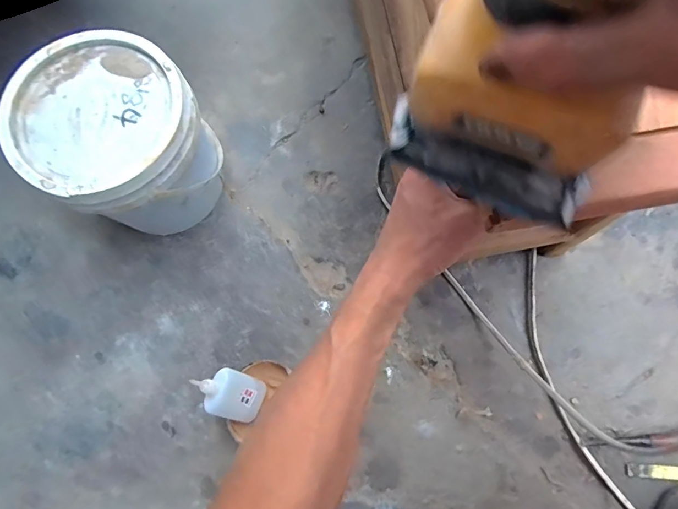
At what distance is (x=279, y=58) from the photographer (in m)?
0.642

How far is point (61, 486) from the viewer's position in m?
0.498

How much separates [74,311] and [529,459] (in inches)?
24.35

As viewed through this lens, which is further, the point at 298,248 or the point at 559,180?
the point at 298,248

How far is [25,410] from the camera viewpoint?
0.516m

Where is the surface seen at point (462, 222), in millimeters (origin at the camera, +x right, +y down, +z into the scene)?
(86, -22, 287)

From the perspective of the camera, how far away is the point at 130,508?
0.496 metres

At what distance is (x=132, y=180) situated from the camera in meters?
0.397

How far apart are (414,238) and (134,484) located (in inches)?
18.60

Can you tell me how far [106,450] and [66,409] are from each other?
0.074 metres

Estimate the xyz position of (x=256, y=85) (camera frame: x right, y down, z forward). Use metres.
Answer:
(-0.128, -0.263, 0.632)

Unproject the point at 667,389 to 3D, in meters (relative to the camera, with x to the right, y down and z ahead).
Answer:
(0.408, 0.168, 0.512)

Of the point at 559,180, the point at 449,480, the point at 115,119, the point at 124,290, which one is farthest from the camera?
the point at 124,290

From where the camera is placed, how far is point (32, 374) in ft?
1.731

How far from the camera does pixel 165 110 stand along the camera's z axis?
1.370 ft

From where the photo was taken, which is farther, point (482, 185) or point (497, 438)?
point (497, 438)

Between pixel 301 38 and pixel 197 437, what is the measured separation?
1.976 feet

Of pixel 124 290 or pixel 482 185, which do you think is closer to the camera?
pixel 482 185

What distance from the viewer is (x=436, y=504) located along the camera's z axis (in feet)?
1.604

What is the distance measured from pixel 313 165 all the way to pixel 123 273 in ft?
1.002

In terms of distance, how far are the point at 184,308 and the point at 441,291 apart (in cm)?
34.8

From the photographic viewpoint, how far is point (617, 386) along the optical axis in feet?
1.702

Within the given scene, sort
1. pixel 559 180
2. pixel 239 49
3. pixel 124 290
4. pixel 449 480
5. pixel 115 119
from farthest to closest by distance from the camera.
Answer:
1. pixel 239 49
2. pixel 124 290
3. pixel 449 480
4. pixel 115 119
5. pixel 559 180
